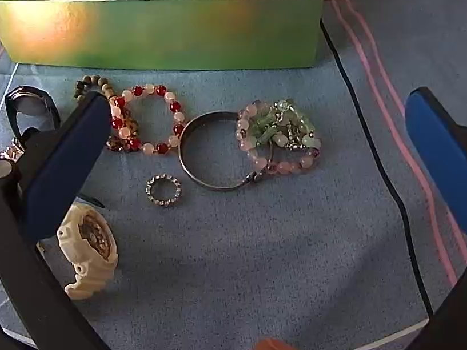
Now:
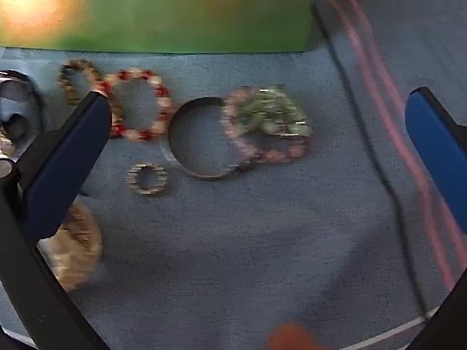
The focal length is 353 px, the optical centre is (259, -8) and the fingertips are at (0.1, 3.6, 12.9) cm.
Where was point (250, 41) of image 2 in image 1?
[260, 58]
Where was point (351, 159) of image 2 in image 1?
[359, 170]
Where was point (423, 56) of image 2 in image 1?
[428, 69]
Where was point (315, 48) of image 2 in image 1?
[323, 63]
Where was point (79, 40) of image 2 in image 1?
[93, 57]
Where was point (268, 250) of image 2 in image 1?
[279, 258]
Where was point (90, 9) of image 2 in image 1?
[103, 27]
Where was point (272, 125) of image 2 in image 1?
[282, 138]
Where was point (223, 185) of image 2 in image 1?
[235, 196]
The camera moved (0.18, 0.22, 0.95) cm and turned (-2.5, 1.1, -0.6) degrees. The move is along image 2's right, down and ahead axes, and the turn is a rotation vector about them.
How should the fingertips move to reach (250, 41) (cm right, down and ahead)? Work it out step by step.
Same point in image 1: (260, 58)
Lens distortion: small
Corrected for the turn = (260, 58) rotated by (2.5, -1.1, 0.6) degrees = (253, 42)
Parallax in x = 253 - 250 = 3 px, too small to triangulate
Estimated depth ≈ 25.6 cm
Right of the camera = (x - centre x) * depth / focal length = (250 - 259) * 25.6 / 353 = -0.7 cm
Down from the camera = (y - centre y) * depth / focal length = (41 - (-8)) * 25.6 / 353 = 3.6 cm
Offset = (right, down, depth) - fingertips = (-0.7, 3.6, 25.6) - (0.1, 3.6, 12.9) = (-0.8, 0.0, 12.7) cm
Between the fingers? no
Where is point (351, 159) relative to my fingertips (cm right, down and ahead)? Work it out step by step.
Same point in image 1: (359, 170)
Lens distortion: too large to triangulate
Estimated depth ≈ 19.5 cm
Right of the camera ≈ 5.6 cm
Down from the camera ≈ 10.3 cm
Offset = (right, down, depth) - fingertips = (5.6, 10.3, 19.5) - (0.1, 3.6, 12.9) = (5.5, 6.7, 6.6) cm
Between the fingers? no
